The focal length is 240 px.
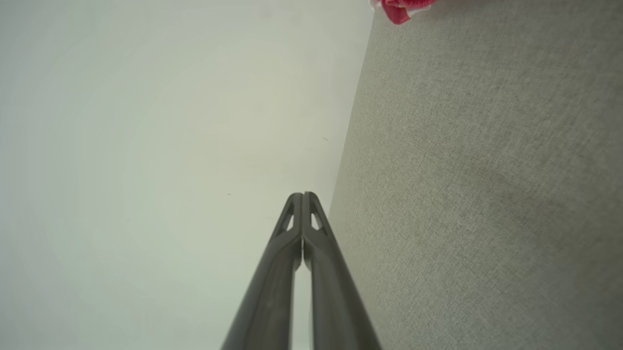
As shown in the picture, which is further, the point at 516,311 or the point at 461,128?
the point at 461,128

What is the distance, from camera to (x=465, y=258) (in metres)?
0.165

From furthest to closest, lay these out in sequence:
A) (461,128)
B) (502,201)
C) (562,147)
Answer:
1. (461,128)
2. (502,201)
3. (562,147)

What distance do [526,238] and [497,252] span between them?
1.9 cm

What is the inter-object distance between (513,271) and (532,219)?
0.103ft

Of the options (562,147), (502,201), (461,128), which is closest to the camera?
(562,147)

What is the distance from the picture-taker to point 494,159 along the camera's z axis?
0.147m

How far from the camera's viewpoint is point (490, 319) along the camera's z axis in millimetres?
144

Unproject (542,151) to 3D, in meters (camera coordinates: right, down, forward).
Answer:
(0.121, -0.022, 0.121)

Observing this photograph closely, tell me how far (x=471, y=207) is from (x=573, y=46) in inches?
3.93

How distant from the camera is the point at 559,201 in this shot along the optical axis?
0.369 ft

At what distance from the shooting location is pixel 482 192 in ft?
0.504

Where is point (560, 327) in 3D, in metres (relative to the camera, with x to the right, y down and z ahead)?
(0.121, 0.066, 0.109)

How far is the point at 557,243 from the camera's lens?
0.369ft

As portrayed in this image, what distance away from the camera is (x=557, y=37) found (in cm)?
11.4

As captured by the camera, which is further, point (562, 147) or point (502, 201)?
point (502, 201)

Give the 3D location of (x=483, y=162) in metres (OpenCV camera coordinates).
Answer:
(0.113, -0.020, 0.154)

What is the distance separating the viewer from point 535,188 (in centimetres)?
12.3

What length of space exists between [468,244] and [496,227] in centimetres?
2.5

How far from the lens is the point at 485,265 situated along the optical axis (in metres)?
0.150

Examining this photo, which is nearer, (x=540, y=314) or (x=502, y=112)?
(x=540, y=314)

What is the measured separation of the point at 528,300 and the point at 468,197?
0.069 meters
